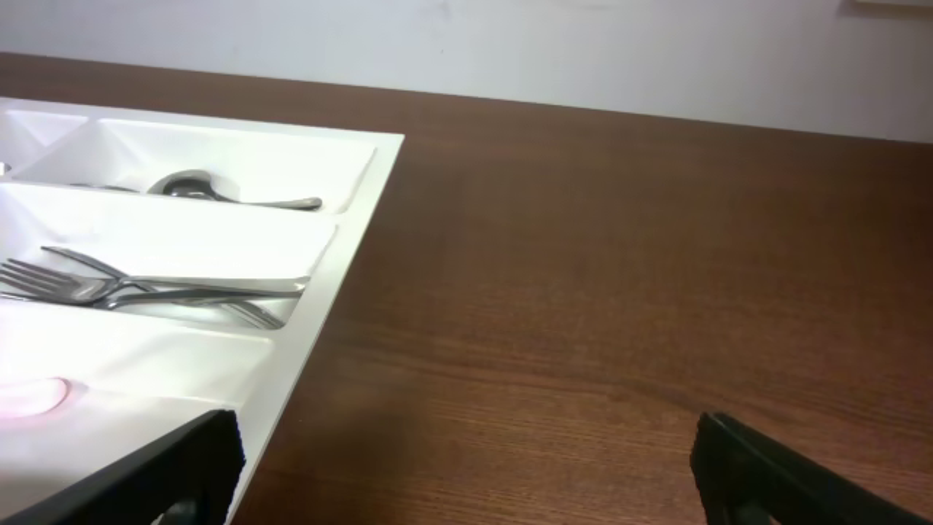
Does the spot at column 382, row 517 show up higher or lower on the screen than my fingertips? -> lower
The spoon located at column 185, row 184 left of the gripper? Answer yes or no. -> yes
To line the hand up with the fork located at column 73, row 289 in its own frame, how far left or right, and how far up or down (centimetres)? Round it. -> 26 cm to the left, 7 cm down
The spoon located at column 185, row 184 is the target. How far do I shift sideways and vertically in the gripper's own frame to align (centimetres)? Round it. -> 23 cm to the left, 3 cm down
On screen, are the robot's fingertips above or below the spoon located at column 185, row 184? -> below
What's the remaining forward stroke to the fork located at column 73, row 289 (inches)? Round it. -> 8 in
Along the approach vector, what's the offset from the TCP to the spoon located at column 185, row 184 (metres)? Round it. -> 0.31 m
